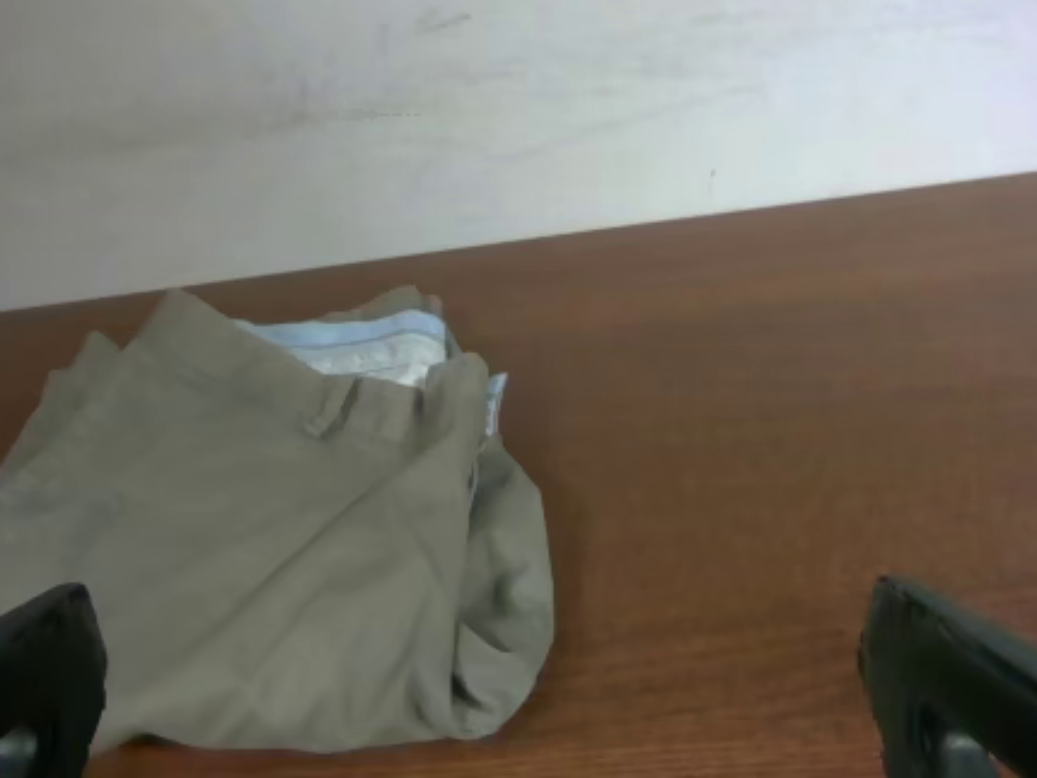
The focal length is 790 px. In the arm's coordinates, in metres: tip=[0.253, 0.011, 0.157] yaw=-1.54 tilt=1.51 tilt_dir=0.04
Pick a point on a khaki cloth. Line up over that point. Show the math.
Khaki cloth: pixel (288, 515)
Spot straight below the gripper: below the picture
Offset right in the picture ≈ -0.104 m
Offset up in the picture ≈ 0.184 m
Picture right, in the arm's axes = (cos(yaw), sin(yaw)) = (cos(-1.54), sin(-1.54)) = (0.031, -1.000)
Picture up, in the arm's axes = (-sin(yaw), cos(yaw)) = (1.000, 0.031)
Move = offset right * picture right + offset up * picture up = -0.104 * (0.031, -1.000) + 0.184 * (1.000, 0.031) = (0.181, 0.110) m
New position = tip + move = (0.253, 0.011) + (0.181, 0.110) = (0.434, 0.121) m
Distance to move = sqrt(0.181^2 + 0.110^2) = 0.212 m
Already lined up (within 0.02 m)? 0.212 >= 0.02, so no
